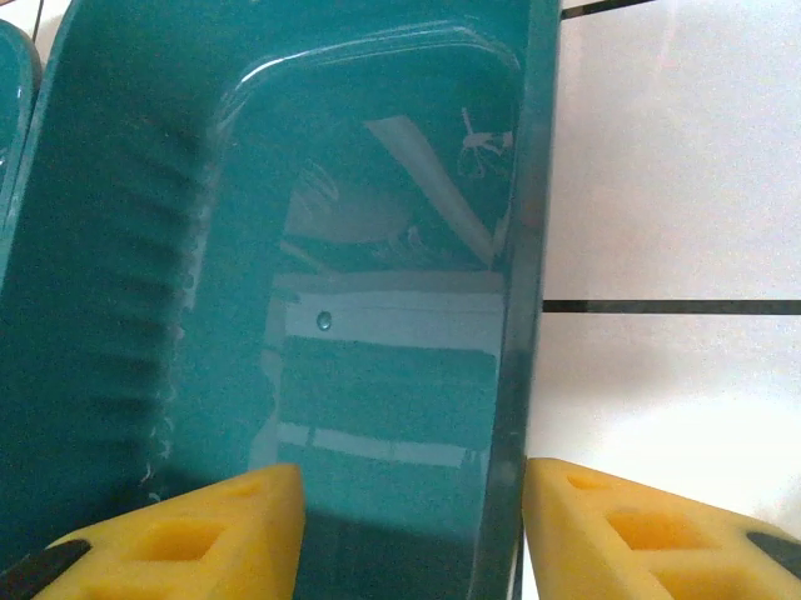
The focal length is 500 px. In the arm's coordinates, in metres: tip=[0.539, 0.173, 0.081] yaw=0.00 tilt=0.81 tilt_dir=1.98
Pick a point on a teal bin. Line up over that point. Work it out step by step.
Teal bin: pixel (273, 230)
Spot straight below the gripper: (486, 469)
Gap right in the image ≈ -0.079 m
Gap up in the image ≈ 0.089 m
Image right, in the arm's axes = (cos(yaw), sin(yaw)) = (cos(0.00), sin(0.00)) = (1.000, 0.000)
Image up, in the arm's axes = (-sin(yaw), cos(yaw)) = (0.000, 1.000)
Move = gap right · image right + gap up · image up = -0.079 · (1.000, 0.000) + 0.089 · (0.000, 1.000) = (-0.079, 0.089) m
New position = tip + move = (0.539, 0.173) + (-0.079, 0.089) = (0.460, 0.262) m
Distance to move = √((-0.079)² + 0.089²) = 0.119 m
Lined up already (within 0.02 m)? 0.119 ≥ 0.02, so no
